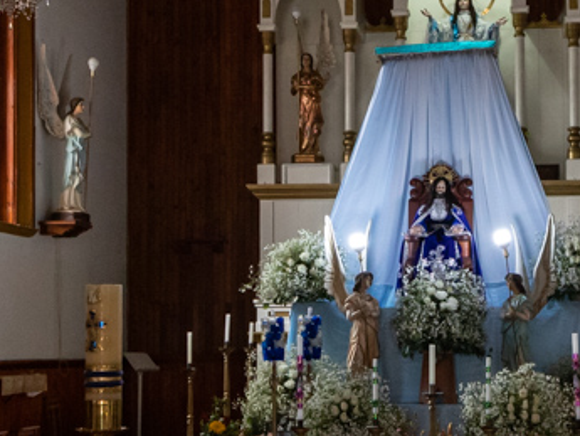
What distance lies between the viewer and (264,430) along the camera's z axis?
26.5 ft

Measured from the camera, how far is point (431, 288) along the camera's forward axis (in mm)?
8238

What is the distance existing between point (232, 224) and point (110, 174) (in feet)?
4.10

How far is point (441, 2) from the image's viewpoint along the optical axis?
470 inches

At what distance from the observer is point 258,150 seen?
1253 cm

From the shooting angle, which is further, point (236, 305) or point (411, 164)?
point (236, 305)

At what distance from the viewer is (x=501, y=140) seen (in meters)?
9.26

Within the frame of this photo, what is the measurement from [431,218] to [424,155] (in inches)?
22.9

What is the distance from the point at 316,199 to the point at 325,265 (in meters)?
2.83

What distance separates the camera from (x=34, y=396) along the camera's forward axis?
10186 millimetres

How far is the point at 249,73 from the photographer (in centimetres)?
1263

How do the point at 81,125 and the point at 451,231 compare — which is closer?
the point at 451,231

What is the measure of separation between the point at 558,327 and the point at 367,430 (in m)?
2.05

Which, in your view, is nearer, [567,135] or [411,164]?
[411,164]

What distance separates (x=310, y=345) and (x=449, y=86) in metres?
3.11

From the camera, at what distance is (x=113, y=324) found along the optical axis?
7518 millimetres

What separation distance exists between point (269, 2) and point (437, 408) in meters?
5.08

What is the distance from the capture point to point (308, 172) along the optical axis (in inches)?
458

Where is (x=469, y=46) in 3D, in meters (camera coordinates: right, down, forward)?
(1.35, -1.29, 9.47)

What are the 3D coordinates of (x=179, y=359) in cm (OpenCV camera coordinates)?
(-106, 137, 1246)

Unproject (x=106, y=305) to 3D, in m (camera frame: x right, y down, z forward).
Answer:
(-1.05, 0.51, 7.52)
